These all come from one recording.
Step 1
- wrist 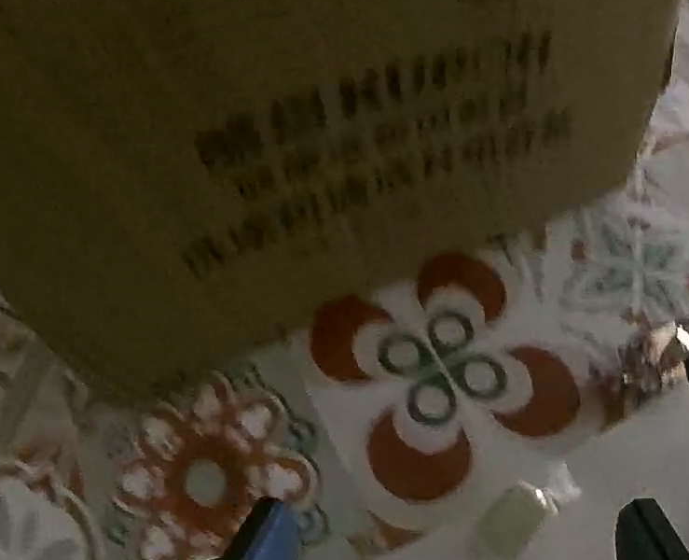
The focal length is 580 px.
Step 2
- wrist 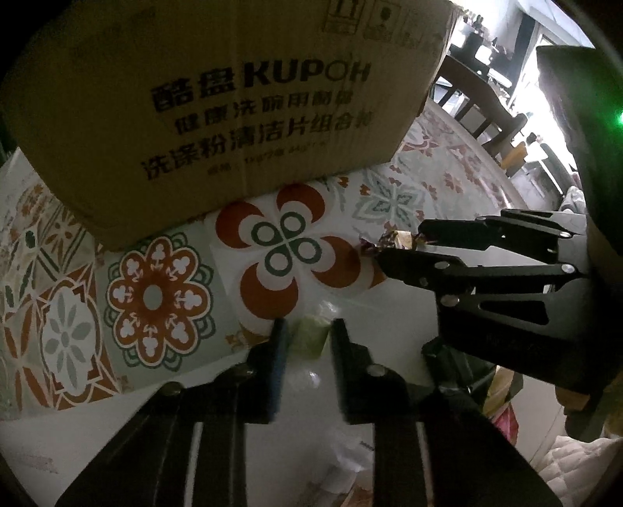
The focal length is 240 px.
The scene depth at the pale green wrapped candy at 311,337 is 12.2 centimeters.
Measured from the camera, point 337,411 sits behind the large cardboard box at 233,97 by 3.4 centimeters.
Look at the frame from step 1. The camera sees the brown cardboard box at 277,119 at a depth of 13.8 centimeters.
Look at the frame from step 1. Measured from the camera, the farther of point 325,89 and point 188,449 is point 188,449.
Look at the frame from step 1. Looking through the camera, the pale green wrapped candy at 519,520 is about 15.4 centimeters away.
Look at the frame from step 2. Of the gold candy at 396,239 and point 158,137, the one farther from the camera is the gold candy at 396,239.
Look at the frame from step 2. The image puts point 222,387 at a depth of 7.0 centimeters.
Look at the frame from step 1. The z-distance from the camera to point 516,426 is 17.7 centimeters.
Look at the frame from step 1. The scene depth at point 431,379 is 19.2 centimeters.
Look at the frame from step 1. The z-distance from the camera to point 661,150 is 24.8 centimeters.
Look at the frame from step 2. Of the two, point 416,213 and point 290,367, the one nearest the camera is point 290,367.
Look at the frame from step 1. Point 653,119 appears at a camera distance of 26.3 centimeters.
